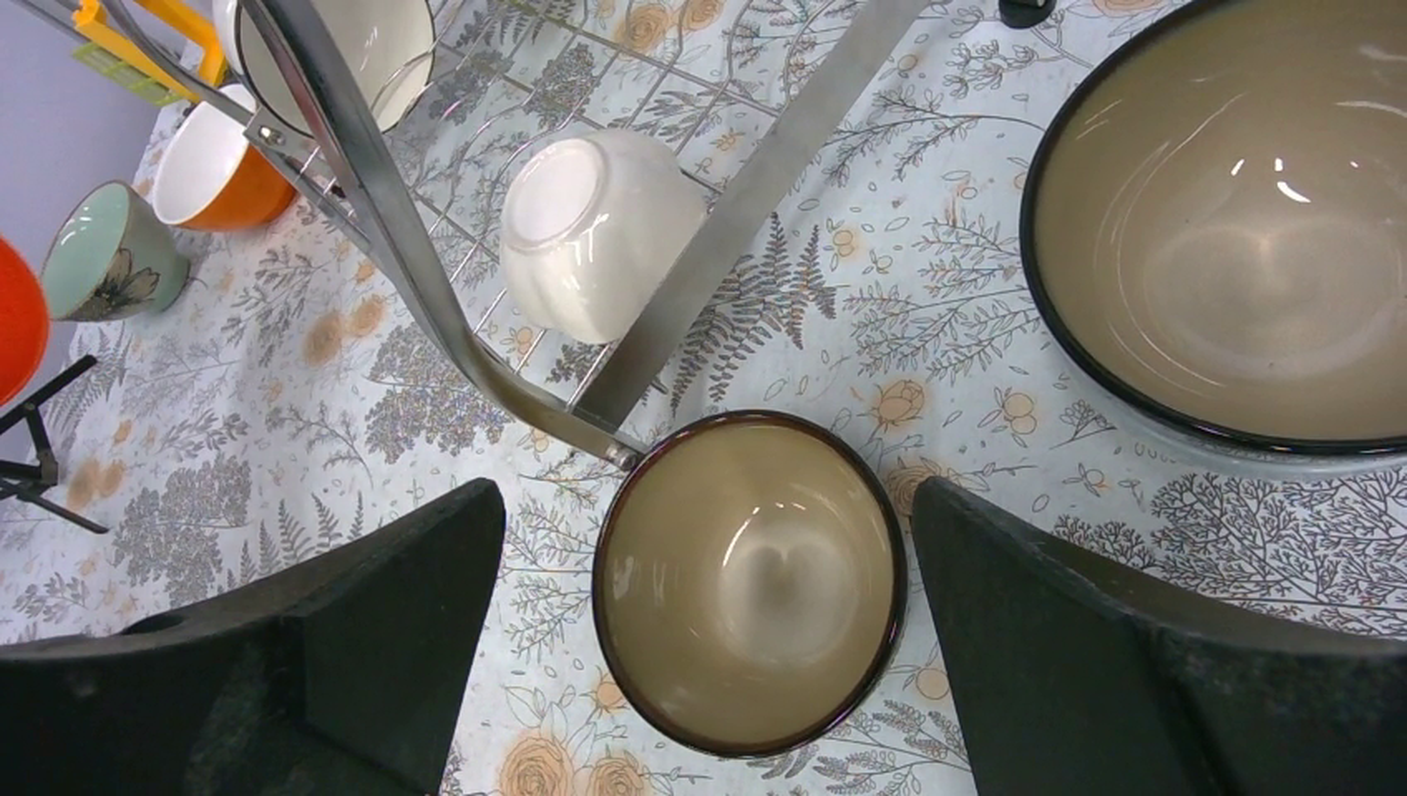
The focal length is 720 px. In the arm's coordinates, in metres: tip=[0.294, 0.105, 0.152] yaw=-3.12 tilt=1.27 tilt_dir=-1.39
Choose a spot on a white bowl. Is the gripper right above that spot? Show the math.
White bowl: at (598, 231)
Going straight down, the gripper lands at: (872, 569)
Gap right in the picture ≈ -0.079 m
Gap up in the picture ≈ 0.126 m
Picture right, in the arm's axes = (cos(yaw), sin(yaw)) = (cos(-3.12), sin(-3.12)) = (-1.000, -0.022)
Picture up, in the arm's axes = (-sin(yaw), cos(yaw)) = (0.022, -1.000)
Move = gap right × picture right + gap up × picture up = -0.079 × (-1.000, -0.022) + 0.126 × (0.022, -1.000) = (0.082, -0.124) m
New position = tip + move = (0.294, 0.105) + (0.082, -0.124) = (0.376, -0.019) m
Length of the move = √(0.082² + (-0.124)²) = 0.149 m
Lined up (within 0.02 m)? 0.149 ≥ 0.02, so no
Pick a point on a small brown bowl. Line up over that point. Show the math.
Small brown bowl: at (747, 582)
Going straight down, the gripper lands at: (872, 569)
Gap right in the picture ≈ -0.053 m
Gap up in the picture ≈ -0.001 m
Picture right, in the arm's axes = (cos(yaw), sin(yaw)) = (cos(-3.12), sin(-3.12)) = (-1.000, -0.022)
Picture up, in the arm's axes = (-sin(yaw), cos(yaw)) = (0.022, -1.000)
Move = gap right × picture right + gap up × picture up = -0.053 × (-1.000, -0.022) + (-0.001) × (0.022, -1.000) = (0.053, 0.002) m
New position = tip + move = (0.294, 0.105) + (0.053, 0.002) = (0.347, 0.107) m
Length of the move = √(0.053² + 0.002²) = 0.053 m
Lined up before the move (within 0.02 m)? 0.053 ≥ 0.02, so no
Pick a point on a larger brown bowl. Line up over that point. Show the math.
Larger brown bowl: at (1230, 216)
Going straight down, the gripper lands at: (872, 569)
Gap right in the picture ≈ 0.124 m
Gap up in the picture ≈ 0.093 m
Picture right, in the arm's axes = (cos(yaw), sin(yaw)) = (cos(-3.12), sin(-3.12)) = (-1.000, -0.022)
Picture up, in the arm's axes = (-sin(yaw), cos(yaw)) = (0.022, -1.000)
Move = gap right × picture right + gap up × picture up = 0.124 × (-1.000, -0.022) + 0.093 × (0.022, -1.000) = (-0.122, -0.096) m
New position = tip + move = (0.294, 0.105) + (-0.122, -0.096) = (0.172, 0.009) m
Length of the move = √((-0.122)² + (-0.096)²) = 0.155 m
Lined up before the move (within 0.02 m)? 0.155 ≥ 0.02, so no
